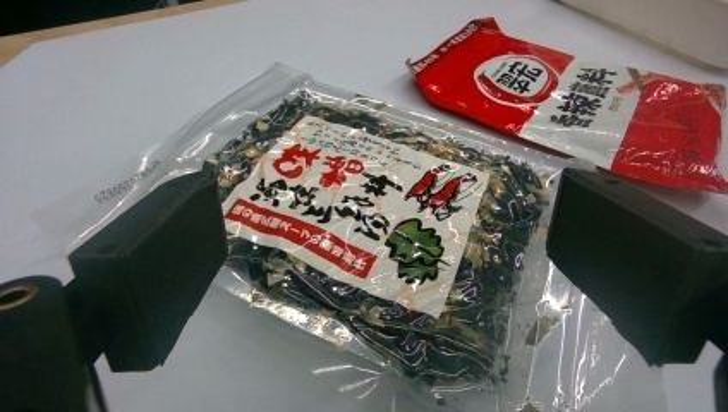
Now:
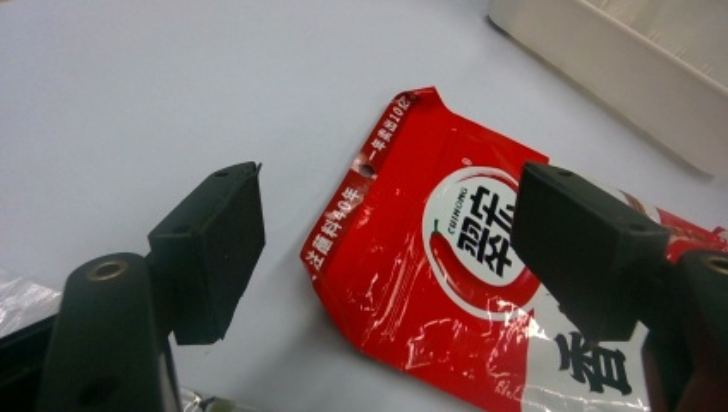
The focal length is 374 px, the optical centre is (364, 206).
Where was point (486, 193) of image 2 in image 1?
[520, 64]
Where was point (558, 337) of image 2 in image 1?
[552, 115]
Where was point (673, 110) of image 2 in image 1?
[682, 22]
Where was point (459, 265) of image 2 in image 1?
[495, 87]
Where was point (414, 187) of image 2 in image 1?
[473, 59]
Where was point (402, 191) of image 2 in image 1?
[465, 59]
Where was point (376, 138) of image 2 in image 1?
[453, 39]
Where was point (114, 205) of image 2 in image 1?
[320, 55]
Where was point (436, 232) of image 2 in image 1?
[483, 75]
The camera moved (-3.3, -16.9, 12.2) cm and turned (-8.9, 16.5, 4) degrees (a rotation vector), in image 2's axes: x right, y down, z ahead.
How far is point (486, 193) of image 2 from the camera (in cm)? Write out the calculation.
Match in image 1: (520, 64)
Lens distortion: small
With the camera's turn undone = (520, 64) rotated by (8.9, -16.5, -4) degrees = (399, -1)
Disparity in y = -1 - 193 = -194 px
Pixels from centre = -1 - 206 = -207 px
Depth = (focal length × move down - pixels from centre × move ahead) / disparity = (374 × (-16.9) - (-207) × 12.2) / (-194) = (-6320.6 - (-2525.4)) / (-194) = -3795.2 / (-194) = 19.6 cm
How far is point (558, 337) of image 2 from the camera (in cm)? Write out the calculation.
Match in image 1: (552, 115)
Lens distortion: small
With the camera's turn undone = (552, 115) rotated by (8.9, -16.5, -4) degrees = (429, 53)
Disparity in y = 53 - 337 = -284 px
Pixels from centre = 53 - 206 = -153 px
Depth = (focal length × move down - pixels from centre × move ahead) / disparity = (374 × (-16.9) - (-153) × 12.2) / (-284) = (-6320.6 - (-1866.6)) / (-284) = -4454 / (-284) = 15.7 cm
